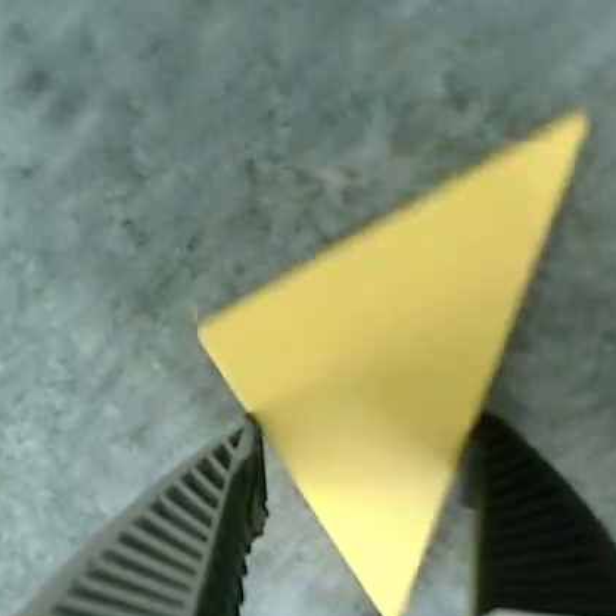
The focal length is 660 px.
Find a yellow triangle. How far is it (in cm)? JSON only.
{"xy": [363, 357], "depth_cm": 12.6}
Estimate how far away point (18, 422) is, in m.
0.152
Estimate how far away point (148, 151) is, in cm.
12.7
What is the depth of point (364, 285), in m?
0.127
